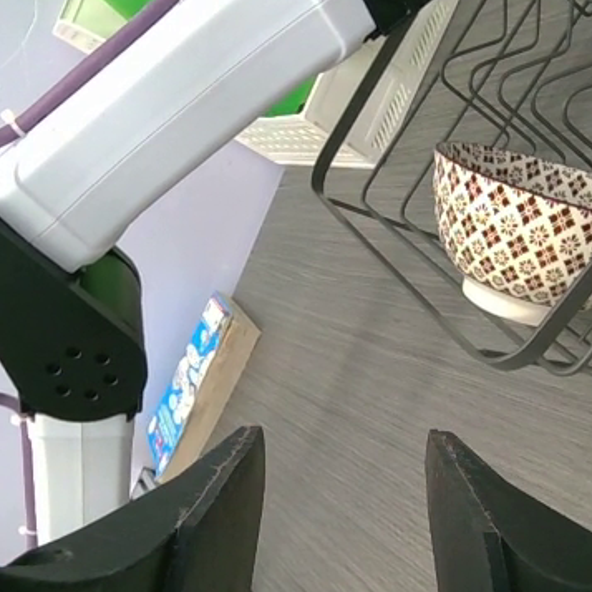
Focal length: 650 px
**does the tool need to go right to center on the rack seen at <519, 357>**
yes

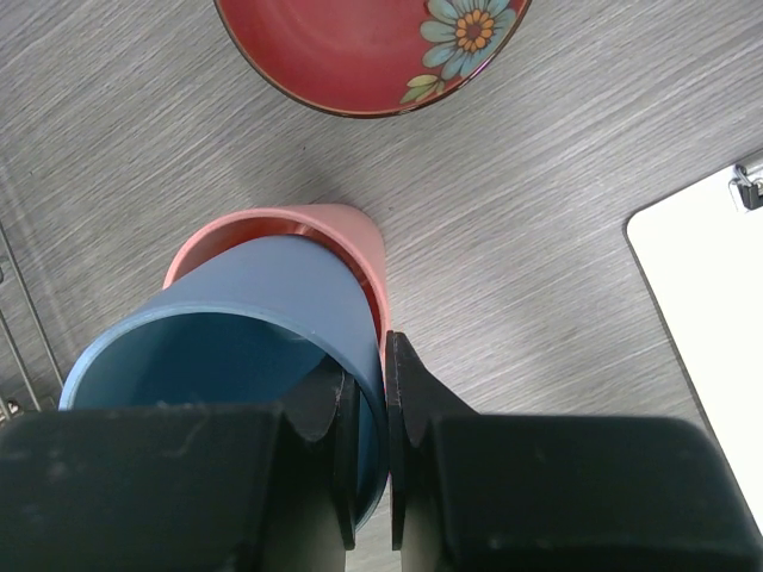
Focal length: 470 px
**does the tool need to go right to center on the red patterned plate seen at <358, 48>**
no

